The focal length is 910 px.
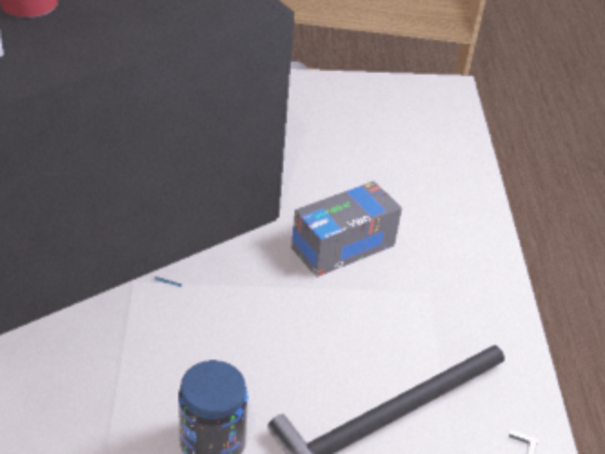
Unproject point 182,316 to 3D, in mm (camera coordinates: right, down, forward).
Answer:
(-155, 116, 1161)

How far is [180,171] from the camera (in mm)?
1132

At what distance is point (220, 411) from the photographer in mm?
930

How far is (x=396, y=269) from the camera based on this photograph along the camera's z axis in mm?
1255

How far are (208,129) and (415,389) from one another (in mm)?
401

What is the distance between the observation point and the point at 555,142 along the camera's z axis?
269.1 centimetres

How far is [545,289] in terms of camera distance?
2.247 m

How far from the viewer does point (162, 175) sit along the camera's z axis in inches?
43.99

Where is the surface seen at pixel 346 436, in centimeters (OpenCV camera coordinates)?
(4.8, 23.5, 101.9)

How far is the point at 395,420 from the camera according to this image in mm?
1056

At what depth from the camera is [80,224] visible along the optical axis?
1085 millimetres

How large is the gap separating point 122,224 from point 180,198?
8.4 cm
